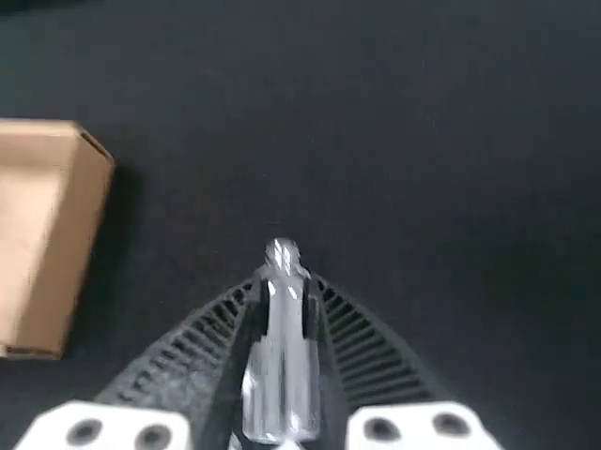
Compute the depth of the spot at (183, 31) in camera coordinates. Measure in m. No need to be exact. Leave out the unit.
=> 0.36
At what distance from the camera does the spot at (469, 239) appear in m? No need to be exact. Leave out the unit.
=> 0.27
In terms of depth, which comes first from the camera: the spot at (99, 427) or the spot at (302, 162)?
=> spot at (99, 427)
